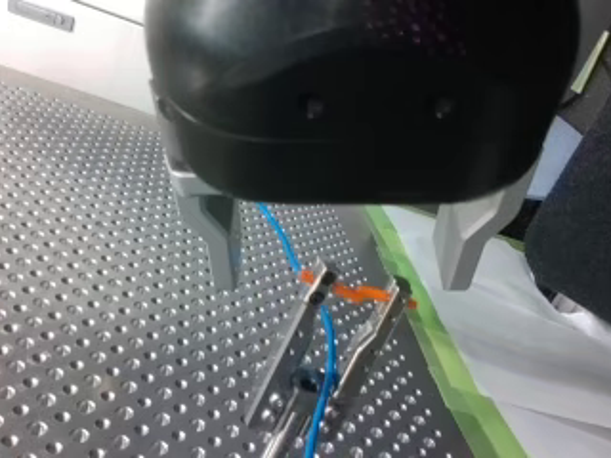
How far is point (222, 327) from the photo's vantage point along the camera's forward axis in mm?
417

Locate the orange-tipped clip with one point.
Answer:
[354,291]

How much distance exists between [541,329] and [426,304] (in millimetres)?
206

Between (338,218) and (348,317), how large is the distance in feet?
0.728

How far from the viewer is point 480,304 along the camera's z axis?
65.9cm

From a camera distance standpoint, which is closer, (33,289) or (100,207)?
(33,289)

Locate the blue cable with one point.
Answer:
[329,359]

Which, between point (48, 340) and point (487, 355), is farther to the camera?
point (487, 355)

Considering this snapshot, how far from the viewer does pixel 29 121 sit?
0.600 m

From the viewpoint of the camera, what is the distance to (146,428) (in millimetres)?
306

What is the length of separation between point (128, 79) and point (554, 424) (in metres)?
0.915

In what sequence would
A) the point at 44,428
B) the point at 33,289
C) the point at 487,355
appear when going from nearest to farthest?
1. the point at 44,428
2. the point at 33,289
3. the point at 487,355

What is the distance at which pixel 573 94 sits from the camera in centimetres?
123.6

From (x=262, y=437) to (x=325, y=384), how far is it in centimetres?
16.8

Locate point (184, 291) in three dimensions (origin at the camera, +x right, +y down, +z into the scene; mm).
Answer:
(-92, 47, 436)

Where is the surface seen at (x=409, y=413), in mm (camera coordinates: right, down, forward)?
(73, 130, 406)

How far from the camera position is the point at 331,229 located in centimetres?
65.7

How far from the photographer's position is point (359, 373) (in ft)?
0.602

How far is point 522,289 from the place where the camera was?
808 mm
